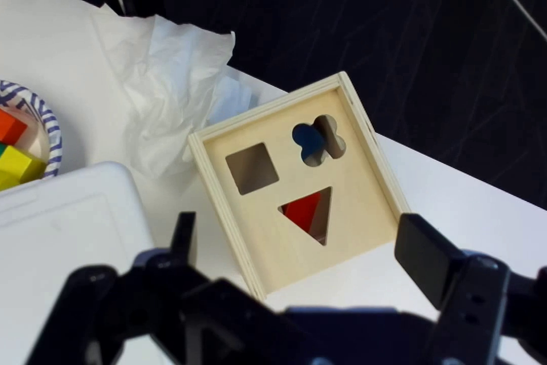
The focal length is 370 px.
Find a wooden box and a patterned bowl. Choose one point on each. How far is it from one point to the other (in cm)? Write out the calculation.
Wooden box: at (354, 192), depth ≈ 30.3 cm
Patterned bowl: at (51, 133), depth ≈ 39.5 cm
Difference across the image ≈ 29.6 cm
Depth difference = 39.5 − 30.3 = 9.2 cm
Straight-line distance = √(difference across the image² + depth difference²) = √(29.6² + 9.2²) = 31.0 cm
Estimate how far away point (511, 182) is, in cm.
133.3
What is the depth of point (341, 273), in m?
0.437
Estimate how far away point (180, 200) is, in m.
0.435
